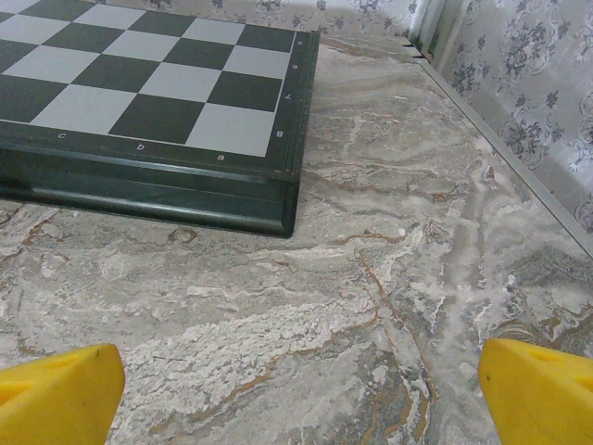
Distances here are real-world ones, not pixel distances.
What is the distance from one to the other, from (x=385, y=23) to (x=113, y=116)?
14.87 inches

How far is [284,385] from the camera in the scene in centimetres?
15.0

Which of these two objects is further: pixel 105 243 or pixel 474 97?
pixel 474 97

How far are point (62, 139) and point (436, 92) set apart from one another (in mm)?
299

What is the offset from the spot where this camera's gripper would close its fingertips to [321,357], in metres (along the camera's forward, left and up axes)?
(0.065, -0.010, -0.024)

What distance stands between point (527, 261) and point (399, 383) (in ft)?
0.371

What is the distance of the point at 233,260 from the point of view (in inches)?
7.36

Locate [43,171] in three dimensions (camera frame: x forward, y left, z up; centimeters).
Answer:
(18.6, 13.2, 2.6)

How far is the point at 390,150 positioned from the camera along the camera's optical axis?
0.264 meters

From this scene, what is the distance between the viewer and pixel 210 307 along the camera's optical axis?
169 mm

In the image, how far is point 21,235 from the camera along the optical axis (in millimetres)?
184

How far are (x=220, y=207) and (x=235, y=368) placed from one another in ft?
0.271

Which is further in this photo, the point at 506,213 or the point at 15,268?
the point at 506,213

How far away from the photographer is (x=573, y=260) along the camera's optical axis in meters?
0.212

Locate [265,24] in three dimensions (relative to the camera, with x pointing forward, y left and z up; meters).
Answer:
(0.409, 0.037, 0.226)

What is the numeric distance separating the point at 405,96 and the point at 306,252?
198 mm

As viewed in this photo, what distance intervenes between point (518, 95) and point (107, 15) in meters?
0.374

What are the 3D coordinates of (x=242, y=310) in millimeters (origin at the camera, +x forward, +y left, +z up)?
(170, 26, -41)

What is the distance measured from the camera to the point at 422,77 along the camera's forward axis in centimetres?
34.8

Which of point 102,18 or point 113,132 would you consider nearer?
point 113,132

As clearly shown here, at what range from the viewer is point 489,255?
0.207 metres

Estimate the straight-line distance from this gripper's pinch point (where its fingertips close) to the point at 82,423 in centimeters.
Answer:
5.1

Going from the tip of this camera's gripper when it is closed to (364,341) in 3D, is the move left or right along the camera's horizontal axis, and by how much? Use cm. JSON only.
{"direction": "right", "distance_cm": 3.0}

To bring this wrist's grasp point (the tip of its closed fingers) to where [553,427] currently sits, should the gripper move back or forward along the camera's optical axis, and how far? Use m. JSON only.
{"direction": "back", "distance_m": 0.024}

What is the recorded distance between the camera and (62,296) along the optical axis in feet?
0.542

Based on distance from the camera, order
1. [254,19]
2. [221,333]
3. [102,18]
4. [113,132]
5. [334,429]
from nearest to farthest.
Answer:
[334,429] < [221,333] < [113,132] < [102,18] < [254,19]

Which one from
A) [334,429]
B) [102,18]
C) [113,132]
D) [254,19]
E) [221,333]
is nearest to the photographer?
[334,429]
